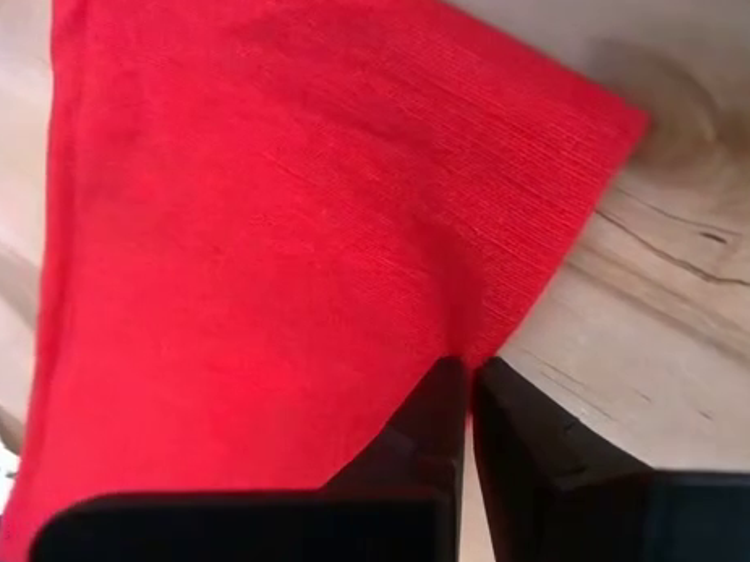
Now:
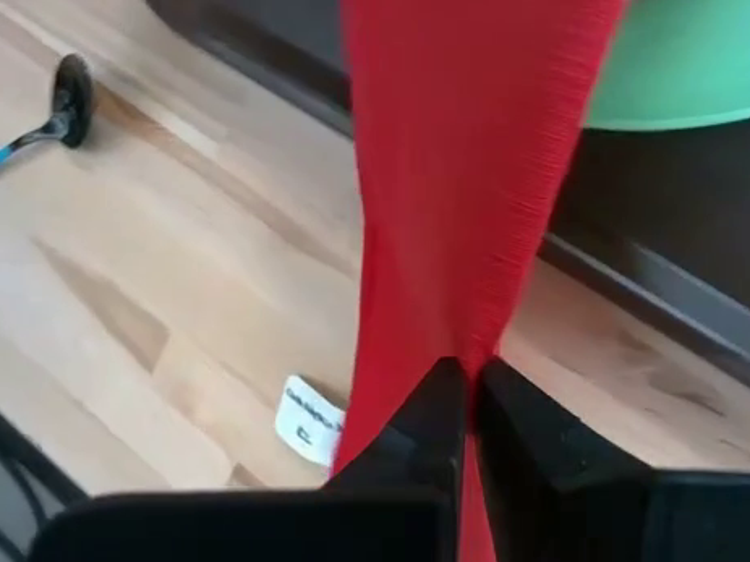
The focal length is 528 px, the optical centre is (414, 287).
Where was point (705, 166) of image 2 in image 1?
out of view
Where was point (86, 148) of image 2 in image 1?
out of view
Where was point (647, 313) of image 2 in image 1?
out of view
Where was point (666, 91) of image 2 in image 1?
out of view
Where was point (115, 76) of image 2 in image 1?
out of view
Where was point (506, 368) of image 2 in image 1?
on the gripper
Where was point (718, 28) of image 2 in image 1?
out of view
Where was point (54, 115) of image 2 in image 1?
out of view
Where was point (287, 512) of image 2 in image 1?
on the gripper
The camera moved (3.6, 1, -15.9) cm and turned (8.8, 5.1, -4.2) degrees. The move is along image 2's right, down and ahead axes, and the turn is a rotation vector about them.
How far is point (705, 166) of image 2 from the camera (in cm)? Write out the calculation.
Match in image 1: out of view, so can't triangulate
Depth ≈ 20.2 cm
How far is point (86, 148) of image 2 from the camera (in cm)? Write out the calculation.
Match in image 1: out of view, so can't triangulate
Depth ≈ 30.3 cm
